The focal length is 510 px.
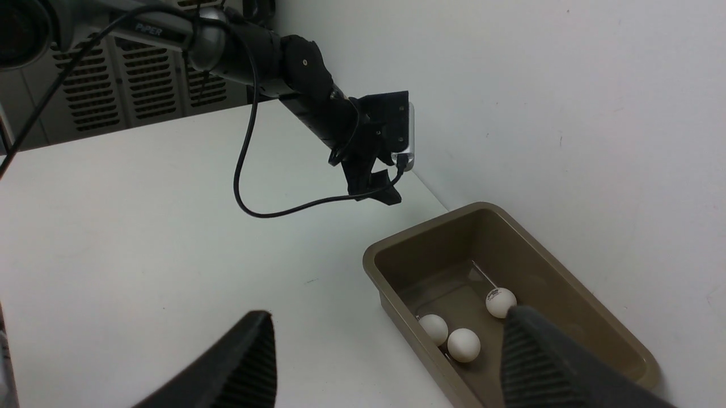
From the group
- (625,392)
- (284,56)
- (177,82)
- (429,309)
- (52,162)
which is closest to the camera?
(625,392)

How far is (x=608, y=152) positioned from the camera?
572 millimetres

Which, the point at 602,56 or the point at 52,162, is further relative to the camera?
the point at 52,162

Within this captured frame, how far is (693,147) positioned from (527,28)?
9.19 inches

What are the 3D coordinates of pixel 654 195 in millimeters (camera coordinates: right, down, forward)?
(294, -18, 542)

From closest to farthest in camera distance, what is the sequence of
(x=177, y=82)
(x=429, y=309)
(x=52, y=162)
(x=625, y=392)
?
(x=625, y=392), (x=429, y=309), (x=52, y=162), (x=177, y=82)

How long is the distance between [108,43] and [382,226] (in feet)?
2.004

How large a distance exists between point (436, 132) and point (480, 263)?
0.716ft

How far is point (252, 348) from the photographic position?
9.7 centimetres

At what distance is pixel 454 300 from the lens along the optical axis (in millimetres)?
726

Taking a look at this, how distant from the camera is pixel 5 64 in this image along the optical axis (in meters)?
0.354

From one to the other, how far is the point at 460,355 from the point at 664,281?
9.66 inches

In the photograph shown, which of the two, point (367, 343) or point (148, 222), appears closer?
point (367, 343)

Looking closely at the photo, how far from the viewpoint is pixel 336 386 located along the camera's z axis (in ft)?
1.989

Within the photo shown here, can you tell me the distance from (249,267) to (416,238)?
231mm

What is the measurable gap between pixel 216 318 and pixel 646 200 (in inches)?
20.32

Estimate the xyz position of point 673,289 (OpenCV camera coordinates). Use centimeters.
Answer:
(32.1, 8.2, 55.6)

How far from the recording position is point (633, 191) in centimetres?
56.2

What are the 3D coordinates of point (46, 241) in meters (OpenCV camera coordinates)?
(-0.433, 0.038, 0.683)

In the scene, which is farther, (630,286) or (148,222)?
(148,222)

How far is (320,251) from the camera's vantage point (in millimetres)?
740

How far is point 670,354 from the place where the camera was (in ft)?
1.908

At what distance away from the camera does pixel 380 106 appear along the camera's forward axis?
59.8 cm
